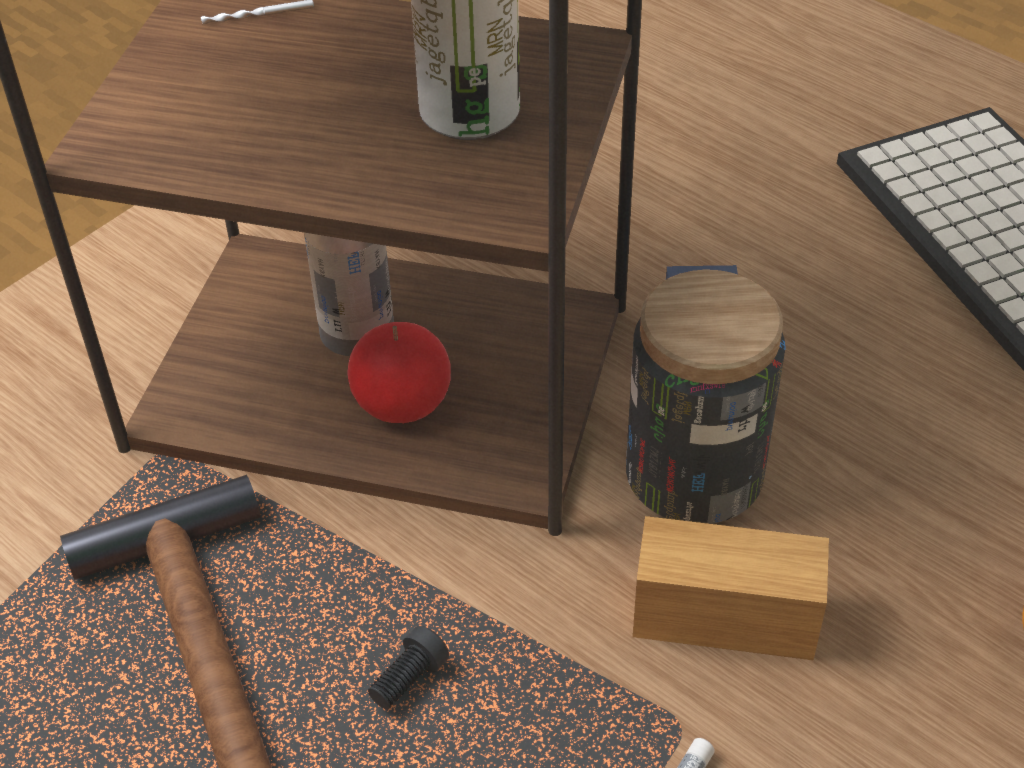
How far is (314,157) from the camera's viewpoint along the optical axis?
79.2 cm

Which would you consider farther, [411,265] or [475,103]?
[411,265]

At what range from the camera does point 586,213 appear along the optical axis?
1.089 m

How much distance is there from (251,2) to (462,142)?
7.10 inches

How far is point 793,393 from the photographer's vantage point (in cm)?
97.0

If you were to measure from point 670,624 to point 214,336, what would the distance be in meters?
0.359

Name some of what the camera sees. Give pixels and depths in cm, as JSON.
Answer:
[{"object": "block", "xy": [731, 588], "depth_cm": 80.5}, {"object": "jar", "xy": [703, 395], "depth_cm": 81.4}]

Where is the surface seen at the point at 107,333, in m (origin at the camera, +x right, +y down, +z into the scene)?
(-0.267, -0.033, 1.016)

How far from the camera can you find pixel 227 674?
31.90 inches

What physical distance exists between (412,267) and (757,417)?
0.298m

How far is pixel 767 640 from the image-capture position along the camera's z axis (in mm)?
831

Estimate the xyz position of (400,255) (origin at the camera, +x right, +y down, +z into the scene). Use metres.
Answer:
(-0.077, -0.089, 1.063)

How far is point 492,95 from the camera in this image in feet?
2.553

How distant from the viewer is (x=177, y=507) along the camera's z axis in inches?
34.75

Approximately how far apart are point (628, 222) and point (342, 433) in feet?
0.725

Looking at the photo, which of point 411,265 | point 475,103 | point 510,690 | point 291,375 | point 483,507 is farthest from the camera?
point 411,265

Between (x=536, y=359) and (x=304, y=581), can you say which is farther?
(x=536, y=359)

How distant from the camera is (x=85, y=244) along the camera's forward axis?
1.076m
